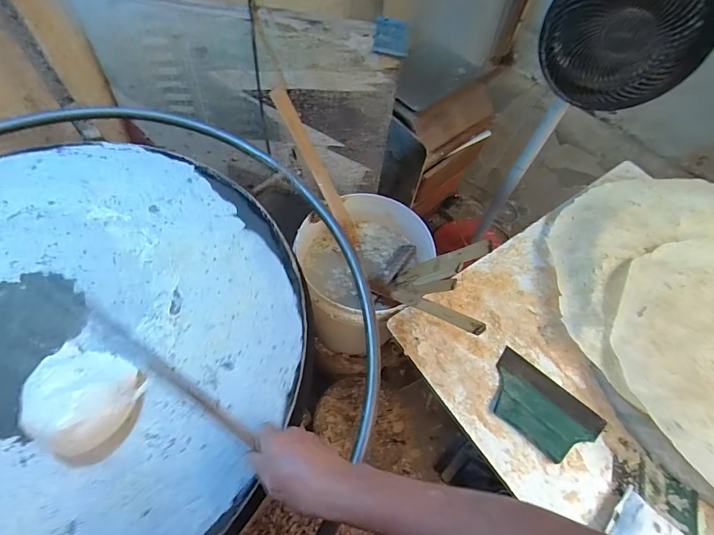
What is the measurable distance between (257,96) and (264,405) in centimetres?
62.7

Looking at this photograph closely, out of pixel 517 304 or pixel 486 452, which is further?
pixel 517 304

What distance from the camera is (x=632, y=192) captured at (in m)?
0.901

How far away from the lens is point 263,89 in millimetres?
804

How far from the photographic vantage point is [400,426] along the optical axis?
3.463 feet

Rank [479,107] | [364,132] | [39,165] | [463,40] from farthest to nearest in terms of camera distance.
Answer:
[463,40], [479,107], [364,132], [39,165]

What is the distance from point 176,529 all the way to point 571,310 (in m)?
0.712

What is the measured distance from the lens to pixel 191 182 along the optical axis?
2.045 ft

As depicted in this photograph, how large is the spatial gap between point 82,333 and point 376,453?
0.754m

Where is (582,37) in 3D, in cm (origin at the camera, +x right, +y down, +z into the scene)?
(42.8, -43.8, 75.4)

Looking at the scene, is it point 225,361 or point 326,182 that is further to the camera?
point 326,182

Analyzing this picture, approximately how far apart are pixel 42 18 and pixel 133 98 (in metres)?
0.186

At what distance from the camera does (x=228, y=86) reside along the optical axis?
2.676 feet

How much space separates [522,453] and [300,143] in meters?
0.671

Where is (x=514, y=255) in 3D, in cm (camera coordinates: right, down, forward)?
(33.4, -2.7, 84.3)

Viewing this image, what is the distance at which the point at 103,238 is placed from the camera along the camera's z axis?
561 millimetres

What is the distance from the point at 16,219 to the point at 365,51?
63.1 centimetres

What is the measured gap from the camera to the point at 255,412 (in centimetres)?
47.5

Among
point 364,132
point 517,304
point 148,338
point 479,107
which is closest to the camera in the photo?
point 148,338

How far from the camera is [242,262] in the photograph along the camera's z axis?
565mm

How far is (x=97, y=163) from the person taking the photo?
0.622 m

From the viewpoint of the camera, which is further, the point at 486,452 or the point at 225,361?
the point at 486,452

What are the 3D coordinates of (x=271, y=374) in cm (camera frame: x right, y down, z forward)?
(-10.7, 13.4, 49.9)
